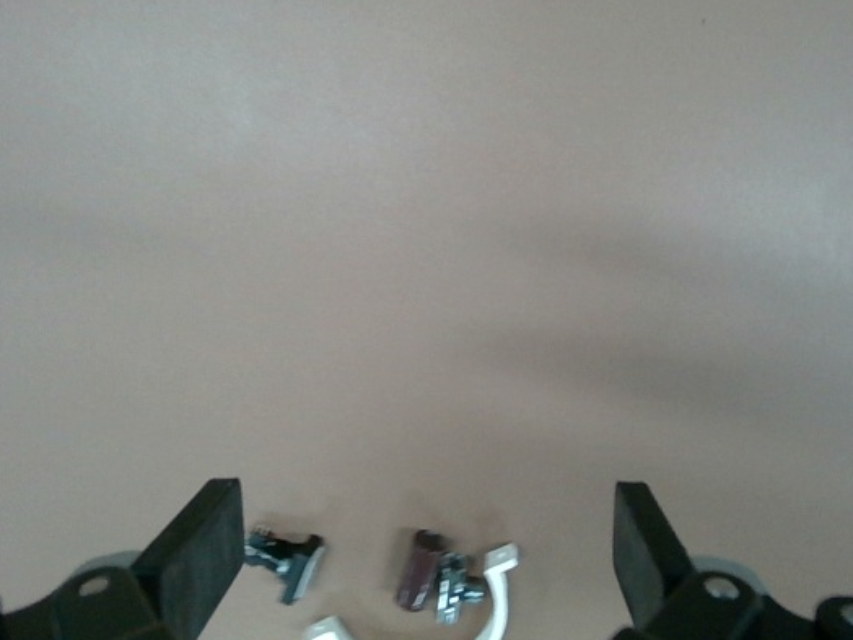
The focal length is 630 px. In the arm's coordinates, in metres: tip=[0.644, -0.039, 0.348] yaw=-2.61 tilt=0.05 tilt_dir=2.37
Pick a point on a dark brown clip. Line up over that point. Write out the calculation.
Dark brown clip: pixel (415, 572)
Going straight down, the gripper lands at: (449, 298)
Error right in the picture ≈ -0.035 m
Error up in the picture ≈ -0.233 m
Picture right, in the arm's axes = (cos(yaw), sin(yaw)) = (cos(-2.61), sin(-2.61)) = (-0.862, -0.507)
Picture up, in the arm's axes = (-sin(yaw), cos(yaw)) = (0.507, -0.862)
Move = error right × picture right + error up × picture up = -0.035 × (-0.862, -0.507) + (-0.233) × (0.507, -0.862) = (-0.088, 0.219) m
New position = tip + move = (0.644, -0.039) + (-0.088, 0.219) = (0.556, 0.180) m
Length of the move = √((-0.088)² + 0.219²) = 0.236 m
Already lined up (within 0.02 m)? 0.236 ≥ 0.02, so no
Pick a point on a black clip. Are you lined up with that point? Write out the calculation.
Black clip: pixel (287, 557)
Going straight down, the gripper lands at: (449, 298)
Error right in the picture ≈ -0.144 m
Error up in the picture ≈ -0.219 m
Picture right, in the arm's axes = (cos(yaw), sin(yaw)) = (cos(-2.61), sin(-2.61)) = (-0.862, -0.507)
Picture up, in the arm's axes = (-sin(yaw), cos(yaw)) = (0.507, -0.862)
Move = error right × picture right + error up × picture up = -0.144 × (-0.862, -0.507) + (-0.219) × (0.507, -0.862) = (0.013, 0.262) m
New position = tip + move = (0.644, -0.039) + (0.013, 0.262) = (0.657, 0.223) m
Length of the move = √(0.013² + 0.262²) = 0.262 m
Lined up (within 0.02 m)? 0.262 ≥ 0.02, so no
